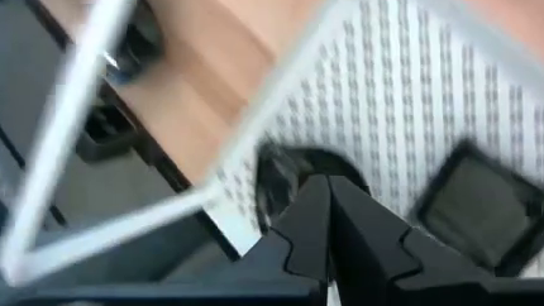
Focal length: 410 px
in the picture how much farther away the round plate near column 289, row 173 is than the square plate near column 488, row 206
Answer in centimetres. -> 4.2 centimetres
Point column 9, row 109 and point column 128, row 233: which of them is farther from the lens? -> point column 9, row 109
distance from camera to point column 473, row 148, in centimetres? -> 21.0 centimetres
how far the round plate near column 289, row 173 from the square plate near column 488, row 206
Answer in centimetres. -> 11.4 centimetres
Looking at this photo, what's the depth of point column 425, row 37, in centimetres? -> 22.4 centimetres
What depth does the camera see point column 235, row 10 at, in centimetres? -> 29.7 centimetres
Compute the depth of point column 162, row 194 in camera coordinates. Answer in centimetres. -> 37.7 centimetres
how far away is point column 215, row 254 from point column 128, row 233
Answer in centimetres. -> 8.9 centimetres
